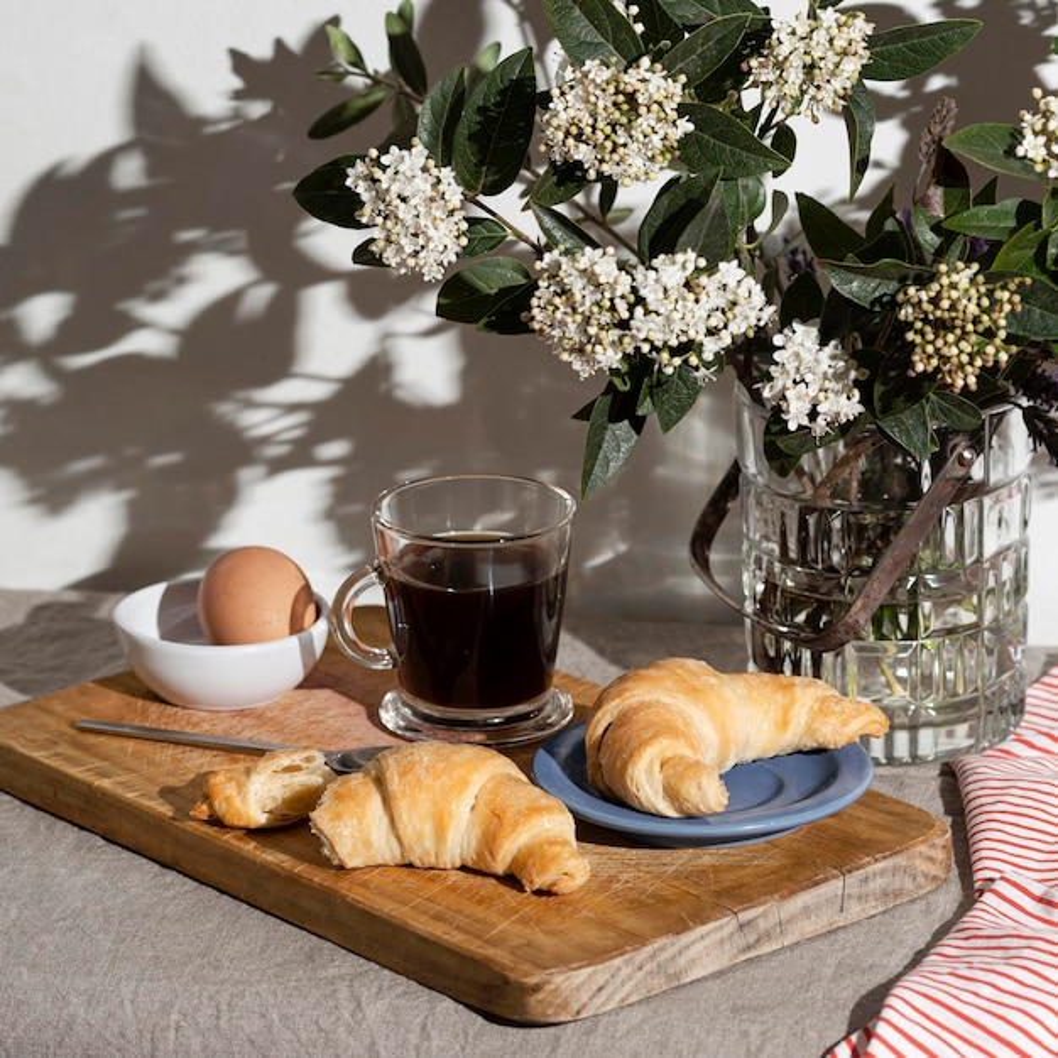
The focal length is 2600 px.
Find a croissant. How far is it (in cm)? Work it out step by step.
Position in the image: (707, 732)
Edges: (585, 752), (872, 705)
Size in pixels = sqrt((872 - 585)^2 + (752 - 705)^2) = 291 px
Actual size ≈ 12.1 cm
Depth = focal length * actual size / size in pixels = 2600 * 12.1 / 291 = 108.1 cm
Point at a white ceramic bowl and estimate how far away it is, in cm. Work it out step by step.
Position in the image: (207, 663)
Edges: (115, 629), (306, 675)
Size in pixels = sqrt((306 - 115)^2 + (675 - 629)^2) = 196 px
Actual size ≈ 9.1 cm
Depth = focal length * actual size / size in pixels = 2600 * 9.1 / 196 = 120.7 cm
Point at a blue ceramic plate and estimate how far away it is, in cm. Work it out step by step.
Position in the image: (746, 785)
Edges: (536, 781), (861, 795)
Size in pixels = sqrt((861 - 536)^2 + (795 - 781)^2) = 325 px
Actual size ≈ 13.5 cm
Depth = focal length * actual size / size in pixels = 2600 * 13.5 / 325 = 108.0 cm
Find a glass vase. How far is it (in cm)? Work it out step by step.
Position in the image: (921, 577)
Edges: (742, 391), (1006, 732)
Size in pixels = sqrt((1006 - 742)^2 + (732 - 391)^2) = 431 px
Actual size ≈ 19.5 cm
Depth = focal length * actual size / size in pixels = 2600 * 19.5 / 431 = 117.6 cm
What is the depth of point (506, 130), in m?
1.099
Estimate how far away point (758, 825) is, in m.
1.040
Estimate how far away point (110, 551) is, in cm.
145.7
